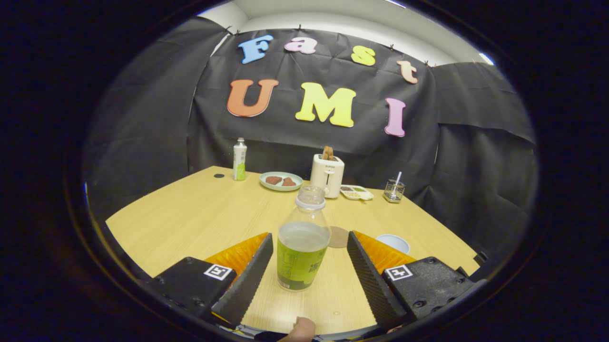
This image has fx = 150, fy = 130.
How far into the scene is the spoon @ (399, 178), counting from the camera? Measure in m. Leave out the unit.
0.684
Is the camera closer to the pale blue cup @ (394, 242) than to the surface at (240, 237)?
yep
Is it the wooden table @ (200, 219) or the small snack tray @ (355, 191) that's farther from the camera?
small snack tray
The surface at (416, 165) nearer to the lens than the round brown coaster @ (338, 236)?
nope
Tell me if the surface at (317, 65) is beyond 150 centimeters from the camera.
nope
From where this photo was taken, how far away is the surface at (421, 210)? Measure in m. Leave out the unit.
0.560
